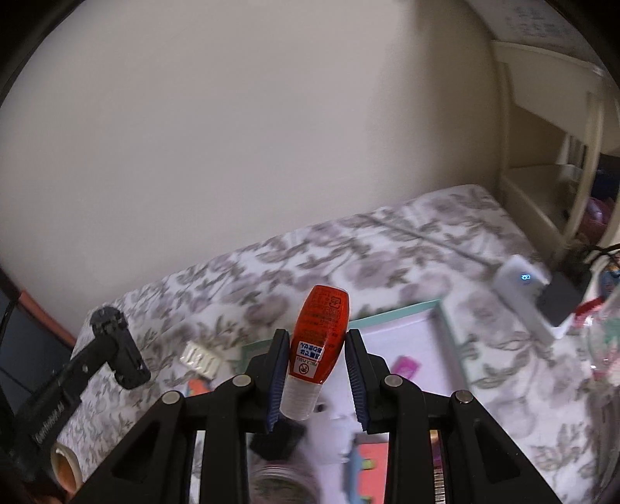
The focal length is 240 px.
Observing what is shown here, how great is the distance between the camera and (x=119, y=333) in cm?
13.7

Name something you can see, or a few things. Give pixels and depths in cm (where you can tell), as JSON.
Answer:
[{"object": "orange glue bottle", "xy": [320, 341], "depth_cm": 11.7}, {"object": "black block", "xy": [277, 438], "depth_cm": 18.6}, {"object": "cream shelf", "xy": [550, 155]}, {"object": "white charger", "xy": [523, 287]}, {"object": "pink clip", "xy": [407, 366], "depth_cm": 20.9}, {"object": "teal-rimmed white box", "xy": [442, 310], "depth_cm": 21.6}]

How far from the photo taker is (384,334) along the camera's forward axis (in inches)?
9.81

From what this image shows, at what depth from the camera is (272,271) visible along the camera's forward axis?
0.375m

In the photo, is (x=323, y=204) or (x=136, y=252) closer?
(x=323, y=204)

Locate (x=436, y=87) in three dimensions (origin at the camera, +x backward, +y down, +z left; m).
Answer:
(-0.253, -0.292, -0.192)

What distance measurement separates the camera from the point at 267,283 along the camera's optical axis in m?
0.362

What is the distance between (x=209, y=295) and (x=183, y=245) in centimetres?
14.7

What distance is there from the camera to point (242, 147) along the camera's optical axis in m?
0.330

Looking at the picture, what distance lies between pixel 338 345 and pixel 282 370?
34 millimetres

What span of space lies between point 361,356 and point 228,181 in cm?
37.4

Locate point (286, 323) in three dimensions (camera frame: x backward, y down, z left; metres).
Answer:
(-0.305, 0.065, 0.036)

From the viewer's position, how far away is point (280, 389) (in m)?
0.091

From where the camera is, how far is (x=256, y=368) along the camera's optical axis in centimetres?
9.0

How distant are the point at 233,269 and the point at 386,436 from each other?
355 mm

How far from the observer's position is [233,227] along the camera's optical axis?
1.414ft

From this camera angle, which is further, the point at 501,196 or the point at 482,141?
the point at 501,196

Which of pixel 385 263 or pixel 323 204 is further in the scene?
pixel 323 204
